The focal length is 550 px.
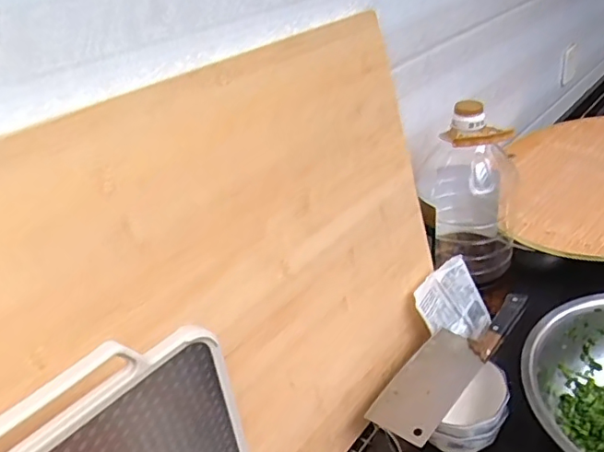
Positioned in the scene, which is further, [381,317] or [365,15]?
[381,317]

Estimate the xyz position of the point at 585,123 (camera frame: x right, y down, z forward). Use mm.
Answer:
(616, -223, 1139)

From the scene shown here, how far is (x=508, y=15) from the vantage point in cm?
112.3

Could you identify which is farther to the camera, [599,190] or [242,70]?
[599,190]

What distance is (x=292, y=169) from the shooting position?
0.61m

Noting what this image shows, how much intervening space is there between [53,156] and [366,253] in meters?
0.39

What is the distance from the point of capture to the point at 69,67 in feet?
1.47

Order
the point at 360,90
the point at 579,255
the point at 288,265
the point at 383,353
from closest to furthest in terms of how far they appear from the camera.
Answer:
the point at 288,265
the point at 360,90
the point at 383,353
the point at 579,255

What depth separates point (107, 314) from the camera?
18.36 inches

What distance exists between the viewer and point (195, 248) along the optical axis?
52.5 centimetres

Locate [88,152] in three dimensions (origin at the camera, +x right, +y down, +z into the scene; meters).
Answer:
(-0.167, -0.058, 0.451)

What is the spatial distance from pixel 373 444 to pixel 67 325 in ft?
1.44

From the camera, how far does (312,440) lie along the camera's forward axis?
0.67 metres

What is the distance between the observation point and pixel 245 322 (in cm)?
56.4

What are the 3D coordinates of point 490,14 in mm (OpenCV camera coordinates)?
(385, -434, 1088)

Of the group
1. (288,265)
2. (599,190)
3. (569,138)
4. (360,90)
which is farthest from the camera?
(569,138)

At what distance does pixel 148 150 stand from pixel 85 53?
88 mm

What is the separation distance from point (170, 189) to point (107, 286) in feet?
0.33

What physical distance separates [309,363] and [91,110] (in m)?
0.37

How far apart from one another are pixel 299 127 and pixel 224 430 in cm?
32.2

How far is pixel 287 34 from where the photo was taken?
24.27 inches

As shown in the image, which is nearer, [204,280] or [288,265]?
[204,280]

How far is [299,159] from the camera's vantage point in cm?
61.6
